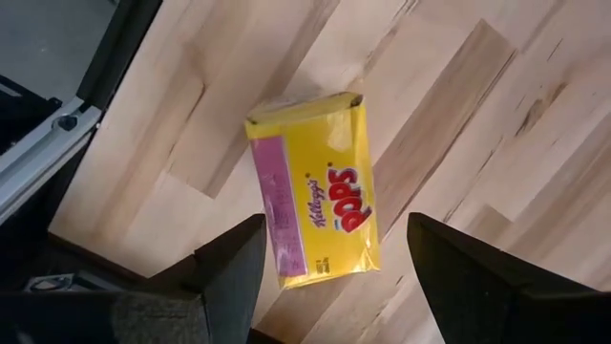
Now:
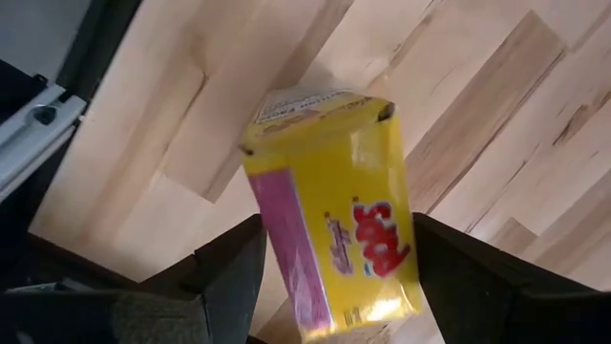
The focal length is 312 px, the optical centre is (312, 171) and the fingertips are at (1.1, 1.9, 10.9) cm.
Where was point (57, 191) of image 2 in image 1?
[75, 191]
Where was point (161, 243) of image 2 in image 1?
[166, 239]
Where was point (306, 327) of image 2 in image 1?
[286, 276]
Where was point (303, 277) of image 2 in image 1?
[285, 228]
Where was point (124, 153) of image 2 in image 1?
[134, 155]
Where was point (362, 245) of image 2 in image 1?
[333, 202]
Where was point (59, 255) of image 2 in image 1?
[75, 252]
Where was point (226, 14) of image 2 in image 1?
[222, 32]
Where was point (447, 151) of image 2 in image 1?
[419, 146]
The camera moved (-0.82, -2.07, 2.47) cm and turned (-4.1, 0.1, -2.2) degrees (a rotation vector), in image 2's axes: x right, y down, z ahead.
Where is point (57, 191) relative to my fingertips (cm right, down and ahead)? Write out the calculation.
Match in image 1: (75, 191)
Lens distortion: small
With the camera's turn undone = (75, 191) rotated by (4.1, -0.1, 2.2) degrees = (74, 160)
Shift in y = 160 - 191 = -31 px
Pixels from centre = 160 - 171 = -11 px
Depth = (focal length * move down - pixels from centre * move ahead) / shift = (312 * (-2.07) - (-11) * 2.47) / (-31) = (-645.84 - (-27.17)) / (-31) = -618.67 / (-31) = 20.0 cm
Right of the camera: about -16.6 cm
Down from the camera: about 1.3 cm
Offset = (right, down, depth) - fingertips = (-16.6, 1.3, 20.0) - (1.1, 1.9, 10.9) = (-17.7, -0.6, 9.1) cm
Between the fingers? no
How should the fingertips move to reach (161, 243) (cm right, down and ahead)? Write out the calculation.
Match in image 1: (166, 239)
Lens distortion: small
With the camera's turn undone = (166, 239) rotated by (4.1, -0.1, 2.2) degrees = (165, 210)
Shift in y = 210 - 243 = -33 px
Pixels from centre = 210 - 171 = 39 px
Depth = (focal length * move down - pixels from centre * move ahead) / shift = (312 * (-2.07) - 39 * 2.47) / (-33) = (-645.84 - 96.33) / (-33) = -742.17 / (-33) = 22.5 cm
Right of the camera = (x - centre x) * depth / focal length = (161 - 312) * 22.5 / 312 = -10.9 cm
Down from the camera = (y - centre y) * depth / focal length = (243 - 171) * 22.5 / 312 = 5.2 cm
Offset = (right, down, depth) - fingertips = (-10.9, 5.2, 22.5) - (1.1, 1.9, 10.9) = (-12.0, 3.3, 11.6) cm
Between the fingers? no
